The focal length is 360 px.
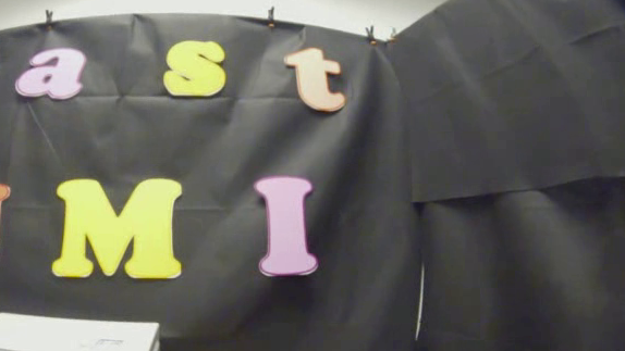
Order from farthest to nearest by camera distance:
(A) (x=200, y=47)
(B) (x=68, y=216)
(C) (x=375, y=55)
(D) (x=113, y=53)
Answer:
(C) (x=375, y=55), (A) (x=200, y=47), (D) (x=113, y=53), (B) (x=68, y=216)

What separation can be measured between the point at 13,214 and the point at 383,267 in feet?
3.60

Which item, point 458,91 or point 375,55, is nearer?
point 458,91

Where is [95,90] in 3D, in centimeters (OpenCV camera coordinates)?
(-61.6, -33.1, 88.8)

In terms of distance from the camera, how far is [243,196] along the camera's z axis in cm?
95.5

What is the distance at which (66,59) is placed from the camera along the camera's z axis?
88.2cm

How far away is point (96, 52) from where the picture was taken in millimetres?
935

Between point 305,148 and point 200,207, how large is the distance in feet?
1.25

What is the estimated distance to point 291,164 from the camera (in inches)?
40.91

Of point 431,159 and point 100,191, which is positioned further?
point 431,159

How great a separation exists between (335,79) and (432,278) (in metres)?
0.81

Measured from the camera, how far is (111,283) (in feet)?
2.43

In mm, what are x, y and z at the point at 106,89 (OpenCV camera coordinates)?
(-585, -332, 903)

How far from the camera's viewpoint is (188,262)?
838 millimetres

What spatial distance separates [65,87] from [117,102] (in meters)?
0.19

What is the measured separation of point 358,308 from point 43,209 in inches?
38.25

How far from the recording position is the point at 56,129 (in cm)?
79.9

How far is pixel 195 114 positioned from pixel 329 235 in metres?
0.56

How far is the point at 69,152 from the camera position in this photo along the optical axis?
79.7 cm

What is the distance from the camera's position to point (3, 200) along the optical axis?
67.0 centimetres

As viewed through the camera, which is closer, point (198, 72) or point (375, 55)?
point (198, 72)

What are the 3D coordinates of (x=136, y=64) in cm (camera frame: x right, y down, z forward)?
(-51.0, -43.2, 96.7)

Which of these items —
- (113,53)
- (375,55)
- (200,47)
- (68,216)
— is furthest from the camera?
(375,55)
